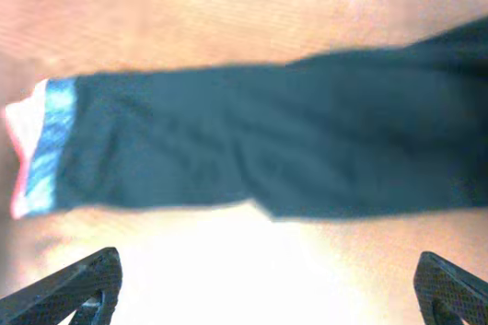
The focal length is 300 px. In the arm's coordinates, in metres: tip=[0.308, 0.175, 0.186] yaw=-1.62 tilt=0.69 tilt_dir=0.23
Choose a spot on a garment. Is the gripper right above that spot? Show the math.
Garment: at (366, 133)
Spot straight below the gripper: (314, 248)
Offset right in the picture ≈ 0.053 m
Offset up in the picture ≈ 0.110 m
Picture right, in the arm's axes = (cos(yaw), sin(yaw)) = (cos(-1.62), sin(-1.62)) = (-0.049, -0.999)
Picture up, in the arm's axes = (-sin(yaw), cos(yaw)) = (0.999, -0.049)
Move = offset right × picture right + offset up × picture up = 0.053 × (-0.049, -0.999) + 0.110 × (0.999, -0.049) = (0.107, -0.058) m
Target = tip + move = (0.308, 0.175) + (0.107, -0.058) = (0.415, 0.117) m
Length of the move = √(0.107² + (-0.058)²) = 0.122 m
Lined up (within 0.02 m)? 0.122 ≥ 0.02, so no
